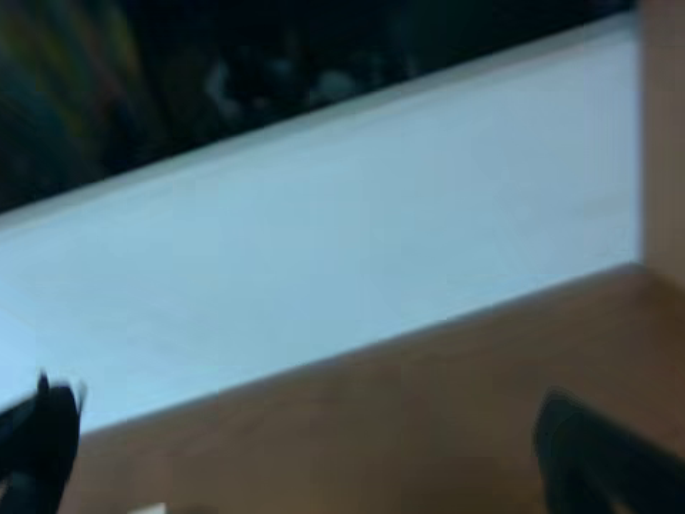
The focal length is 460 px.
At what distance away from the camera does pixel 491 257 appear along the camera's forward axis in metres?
0.744

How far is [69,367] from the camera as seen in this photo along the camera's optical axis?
2.231 ft

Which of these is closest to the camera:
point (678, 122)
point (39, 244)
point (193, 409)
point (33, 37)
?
point (33, 37)

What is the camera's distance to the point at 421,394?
65.5 centimetres

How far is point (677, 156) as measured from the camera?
2.167ft

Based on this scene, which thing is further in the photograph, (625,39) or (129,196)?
(625,39)

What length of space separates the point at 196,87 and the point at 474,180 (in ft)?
1.339

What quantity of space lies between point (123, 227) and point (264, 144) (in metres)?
0.225

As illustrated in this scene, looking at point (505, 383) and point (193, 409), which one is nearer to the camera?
point (505, 383)

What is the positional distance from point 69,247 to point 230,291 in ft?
0.759

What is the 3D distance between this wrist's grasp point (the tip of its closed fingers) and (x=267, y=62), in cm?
57.5

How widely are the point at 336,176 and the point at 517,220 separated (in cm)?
29.2

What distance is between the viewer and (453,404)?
626mm

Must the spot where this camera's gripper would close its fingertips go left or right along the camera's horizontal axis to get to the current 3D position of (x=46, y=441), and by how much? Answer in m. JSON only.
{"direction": "left", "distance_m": 0.046}

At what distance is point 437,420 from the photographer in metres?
0.608

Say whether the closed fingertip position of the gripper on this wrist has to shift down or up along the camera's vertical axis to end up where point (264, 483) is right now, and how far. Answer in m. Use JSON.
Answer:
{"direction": "down", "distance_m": 0.252}

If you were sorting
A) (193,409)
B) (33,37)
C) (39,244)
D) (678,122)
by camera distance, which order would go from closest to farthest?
(33,37), (39,244), (678,122), (193,409)

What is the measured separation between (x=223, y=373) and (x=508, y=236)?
0.499 meters

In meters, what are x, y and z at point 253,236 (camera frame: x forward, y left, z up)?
(0.655, 0.129, 0.030)

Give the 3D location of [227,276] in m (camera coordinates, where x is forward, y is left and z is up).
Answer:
(0.671, 0.170, -0.028)

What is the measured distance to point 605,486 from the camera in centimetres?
7.8

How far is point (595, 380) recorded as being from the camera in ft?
1.992

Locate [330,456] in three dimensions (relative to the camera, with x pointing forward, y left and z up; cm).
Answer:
(59.6, 1.7, -25.6)

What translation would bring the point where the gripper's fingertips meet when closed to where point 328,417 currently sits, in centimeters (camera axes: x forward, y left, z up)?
(56.1, 1.3, -19.2)

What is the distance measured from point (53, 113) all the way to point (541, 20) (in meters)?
0.647

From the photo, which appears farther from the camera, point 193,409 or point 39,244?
point 193,409

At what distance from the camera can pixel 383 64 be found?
61.4 cm
